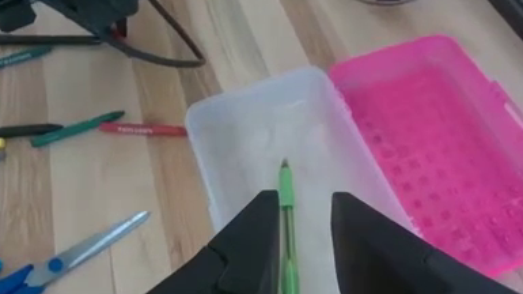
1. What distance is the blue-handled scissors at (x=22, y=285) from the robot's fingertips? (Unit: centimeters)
31 centimeters
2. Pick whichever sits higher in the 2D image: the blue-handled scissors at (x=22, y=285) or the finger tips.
the finger tips
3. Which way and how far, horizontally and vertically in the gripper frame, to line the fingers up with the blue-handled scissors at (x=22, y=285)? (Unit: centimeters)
left 19 centimeters and down 17 centimeters
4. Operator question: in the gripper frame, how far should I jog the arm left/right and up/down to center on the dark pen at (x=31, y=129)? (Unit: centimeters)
left 23 centimeters and down 8 centimeters
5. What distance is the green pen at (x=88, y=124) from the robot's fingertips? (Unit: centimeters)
35 centimeters
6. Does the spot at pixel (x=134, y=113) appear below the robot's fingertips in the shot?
no
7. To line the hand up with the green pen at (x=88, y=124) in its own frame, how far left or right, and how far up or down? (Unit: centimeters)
left 17 centimeters and down 8 centimeters
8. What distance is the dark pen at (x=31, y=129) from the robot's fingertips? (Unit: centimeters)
37 centimeters
